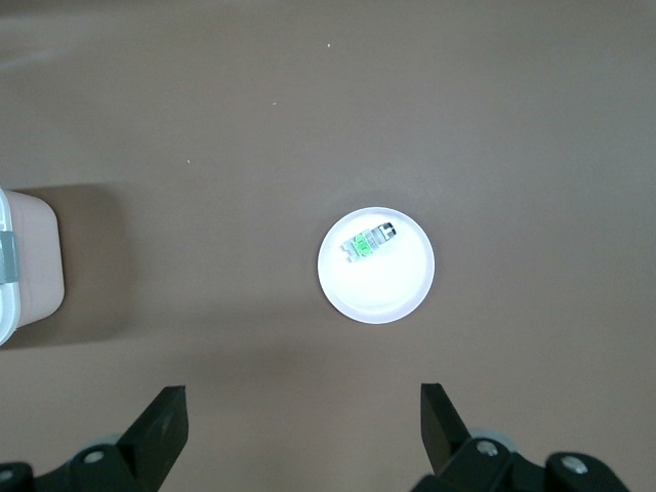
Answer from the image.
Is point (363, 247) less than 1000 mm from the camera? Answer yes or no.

yes

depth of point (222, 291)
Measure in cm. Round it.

64 cm

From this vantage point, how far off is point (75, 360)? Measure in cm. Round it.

65 cm

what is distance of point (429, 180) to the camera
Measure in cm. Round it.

64 cm

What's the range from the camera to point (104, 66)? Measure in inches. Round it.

25 in

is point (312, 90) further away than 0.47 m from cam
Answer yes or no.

yes

